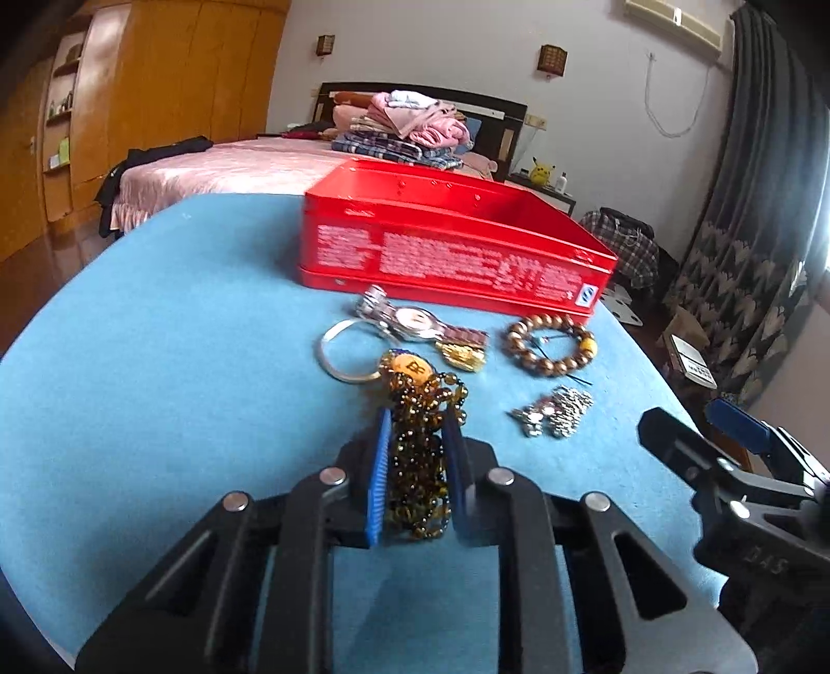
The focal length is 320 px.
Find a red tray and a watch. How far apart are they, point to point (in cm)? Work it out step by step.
Red tray: at (430, 235), depth ~ 19.6 cm
Watch: at (462, 347), depth ~ 18.6 cm
Offset across the image ~ 7.4 cm
Depth offset = 19.6 - 18.6 = 1.0 cm
Straight-line distance = sqrt(offset across the image**2 + depth offset**2) = sqrt(7.4**2 + 1.0**2) = 7.5 cm
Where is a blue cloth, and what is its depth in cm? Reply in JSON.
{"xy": [165, 384], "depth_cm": 12.3}
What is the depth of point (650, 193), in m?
1.663
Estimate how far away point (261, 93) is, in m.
2.405
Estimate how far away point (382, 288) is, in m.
0.218
